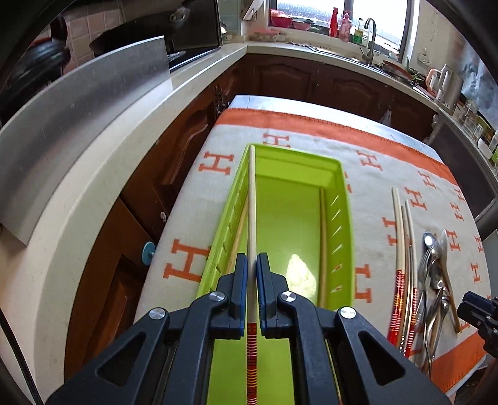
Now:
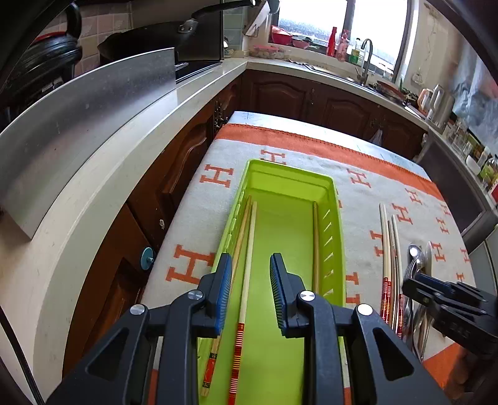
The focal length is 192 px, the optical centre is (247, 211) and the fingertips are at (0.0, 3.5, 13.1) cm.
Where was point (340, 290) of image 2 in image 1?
[349, 286]
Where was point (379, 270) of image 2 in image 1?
[392, 261]
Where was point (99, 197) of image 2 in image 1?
[87, 196]
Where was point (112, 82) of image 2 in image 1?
[98, 77]
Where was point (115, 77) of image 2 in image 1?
[101, 72]
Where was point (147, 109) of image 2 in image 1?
[139, 101]
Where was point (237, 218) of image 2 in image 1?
[235, 208]
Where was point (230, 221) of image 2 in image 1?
[228, 211]
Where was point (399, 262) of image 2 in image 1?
[414, 252]
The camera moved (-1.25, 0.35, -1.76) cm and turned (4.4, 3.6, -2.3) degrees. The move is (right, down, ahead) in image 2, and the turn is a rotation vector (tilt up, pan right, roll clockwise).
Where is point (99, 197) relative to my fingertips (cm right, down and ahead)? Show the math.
Same point in image 1: (87, 196)
Lens distortion: too large to triangulate
Estimated depth ~ 12.2 cm
Right of the camera ~ -12.2 cm
Down from the camera ~ -1.2 cm
Offset = (right, down, depth) - fingertips = (-12.2, -1.2, 12.2) - (0.0, 3.5, 13.1) = (-12.2, -4.7, -0.9) cm
Between the fingers? no
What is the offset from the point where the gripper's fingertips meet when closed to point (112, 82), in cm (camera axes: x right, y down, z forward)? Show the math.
Same point in image 1: (98, 77)
Lens distortion: too large to triangulate
Estimated depth ~ 13.9 cm
Right of the camera ~ -15.6 cm
Down from the camera ~ -14.8 cm
Offset = (right, down, depth) - fingertips = (-15.6, -14.8, 13.9) - (0.0, 3.5, 13.1) = (-15.6, -18.3, 0.8) cm
Between the fingers? no
